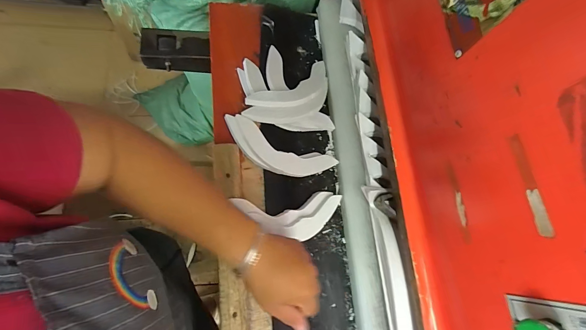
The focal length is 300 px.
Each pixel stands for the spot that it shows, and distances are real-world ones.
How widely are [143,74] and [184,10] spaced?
1.067 metres

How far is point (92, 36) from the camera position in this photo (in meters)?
1.534

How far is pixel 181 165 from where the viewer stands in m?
0.334

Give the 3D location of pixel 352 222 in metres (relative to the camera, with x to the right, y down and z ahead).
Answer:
(0.102, 0.097, 0.514)

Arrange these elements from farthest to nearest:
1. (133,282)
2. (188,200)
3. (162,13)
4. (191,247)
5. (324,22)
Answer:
(191,247)
(162,13)
(324,22)
(188,200)
(133,282)

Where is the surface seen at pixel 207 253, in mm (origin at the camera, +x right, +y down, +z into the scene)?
(-359, 370, 1264)

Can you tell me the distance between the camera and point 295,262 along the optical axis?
350mm

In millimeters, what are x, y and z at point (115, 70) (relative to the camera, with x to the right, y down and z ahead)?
(-938, -497, 1592)

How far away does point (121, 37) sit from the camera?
4.951 ft

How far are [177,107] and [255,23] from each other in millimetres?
917

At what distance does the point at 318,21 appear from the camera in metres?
0.627

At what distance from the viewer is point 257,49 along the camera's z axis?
572 mm

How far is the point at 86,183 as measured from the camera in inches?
11.64

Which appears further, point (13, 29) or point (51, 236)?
point (13, 29)

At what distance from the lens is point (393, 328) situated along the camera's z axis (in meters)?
0.457

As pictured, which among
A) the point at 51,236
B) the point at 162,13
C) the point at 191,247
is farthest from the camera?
the point at 191,247

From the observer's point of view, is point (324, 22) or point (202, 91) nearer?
point (324, 22)

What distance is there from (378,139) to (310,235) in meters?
0.216

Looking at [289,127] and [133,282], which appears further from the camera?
[289,127]

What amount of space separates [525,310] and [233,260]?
0.965ft

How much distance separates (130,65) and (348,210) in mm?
1529

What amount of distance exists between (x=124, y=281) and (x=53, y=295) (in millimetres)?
56

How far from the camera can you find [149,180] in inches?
12.48
